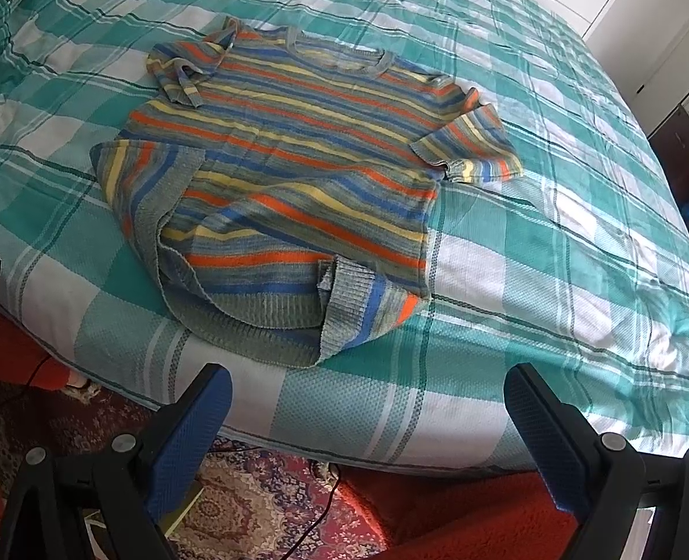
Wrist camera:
Is the point at column 499, row 284 at less than 210 millimetres from the camera? -> No
the point at column 262, row 89 further from lens than the point at column 278, row 463 -> No
Give me the range from the camera to the point at column 479, row 208. No need to be exact. Answer in a sentence. -> The point at column 479, row 208 is at a depth of 385 millimetres.
Estimate depth: the point at column 637, row 168. No need to be exact. Answer in a sentence. -> Relative to the camera, the point at column 637, row 168 sits at a depth of 572 millimetres.
I want to know how far the point at column 369, row 359 is from the camera. No need to be exact. Answer in a sentence. -> The depth of the point at column 369, row 359 is 268 millimetres.
In the actual world, the point at column 240, row 32 is how far from the point at column 369, row 359? No need to be exact. Answer in a sentence. -> The point at column 240, row 32 and the point at column 369, row 359 sit about 544 millimetres from each other.
how far away is the point at column 499, row 284 from the point at column 262, row 89
No need to be exact. Answer in a sentence. -> The point at column 262, row 89 and the point at column 499, row 284 sit about 378 millimetres from each other.
